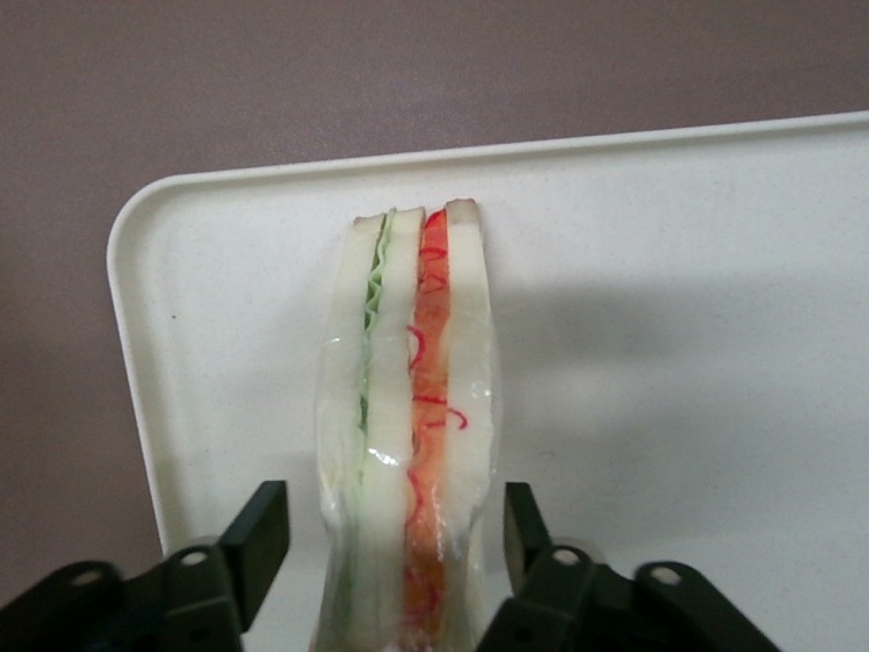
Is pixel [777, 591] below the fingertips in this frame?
Yes.
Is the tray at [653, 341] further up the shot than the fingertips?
Yes.
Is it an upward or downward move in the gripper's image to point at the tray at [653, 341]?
Go up to aim at the tray at [653, 341].
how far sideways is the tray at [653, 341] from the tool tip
Maybe 9.7 centimetres to the right.
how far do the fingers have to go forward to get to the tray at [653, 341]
That'd be 4.8 centimetres.
